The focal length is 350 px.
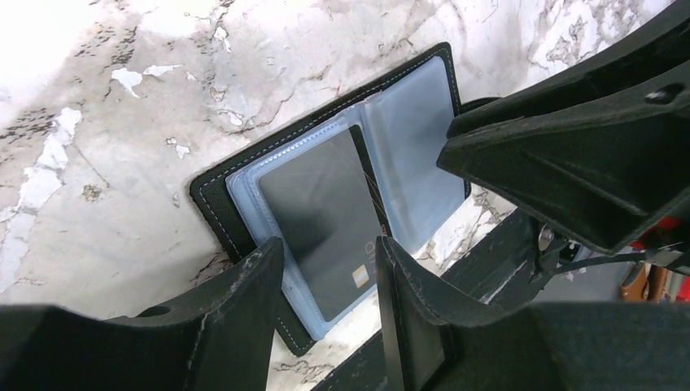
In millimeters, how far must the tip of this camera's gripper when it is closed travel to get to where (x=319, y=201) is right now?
24

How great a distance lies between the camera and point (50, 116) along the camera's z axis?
0.102m

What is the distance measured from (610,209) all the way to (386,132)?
0.101 meters

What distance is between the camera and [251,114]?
0.457 feet

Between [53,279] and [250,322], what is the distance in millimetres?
70

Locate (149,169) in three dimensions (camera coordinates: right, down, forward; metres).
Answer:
(-0.069, -0.011, 0.121)

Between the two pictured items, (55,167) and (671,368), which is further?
(55,167)

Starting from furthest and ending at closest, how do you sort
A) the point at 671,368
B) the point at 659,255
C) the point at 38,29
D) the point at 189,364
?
the point at 659,255, the point at 38,29, the point at 189,364, the point at 671,368

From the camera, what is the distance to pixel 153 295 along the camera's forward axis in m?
0.132

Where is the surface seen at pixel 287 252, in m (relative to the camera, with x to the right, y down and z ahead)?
(-0.027, 0.023, 0.158)

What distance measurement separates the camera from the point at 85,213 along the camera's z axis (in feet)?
0.368

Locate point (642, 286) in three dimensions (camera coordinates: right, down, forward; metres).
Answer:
(0.536, 0.158, 0.635)

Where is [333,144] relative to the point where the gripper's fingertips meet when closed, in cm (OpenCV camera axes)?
(0.0, -4.4, 1.2)

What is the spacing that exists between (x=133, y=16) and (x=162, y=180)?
0.172 ft

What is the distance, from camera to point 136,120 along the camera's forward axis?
0.378ft

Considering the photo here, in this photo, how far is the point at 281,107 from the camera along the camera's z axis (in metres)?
0.147

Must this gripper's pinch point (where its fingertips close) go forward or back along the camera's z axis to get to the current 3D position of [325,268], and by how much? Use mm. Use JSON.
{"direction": "forward", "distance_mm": 26}

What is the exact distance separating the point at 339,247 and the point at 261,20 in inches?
4.17

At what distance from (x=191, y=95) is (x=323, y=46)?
0.198 feet

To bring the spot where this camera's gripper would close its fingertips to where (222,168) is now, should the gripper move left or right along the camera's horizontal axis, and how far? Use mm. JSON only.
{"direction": "left", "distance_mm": 41}

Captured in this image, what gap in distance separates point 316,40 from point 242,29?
0.033 m

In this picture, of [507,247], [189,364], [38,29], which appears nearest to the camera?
[189,364]

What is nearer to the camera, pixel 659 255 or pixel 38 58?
pixel 38 58

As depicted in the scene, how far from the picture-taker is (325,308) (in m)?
0.181

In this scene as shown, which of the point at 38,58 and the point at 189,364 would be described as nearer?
the point at 189,364

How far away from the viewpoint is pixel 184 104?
0.405ft

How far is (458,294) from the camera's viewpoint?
8.6 cm
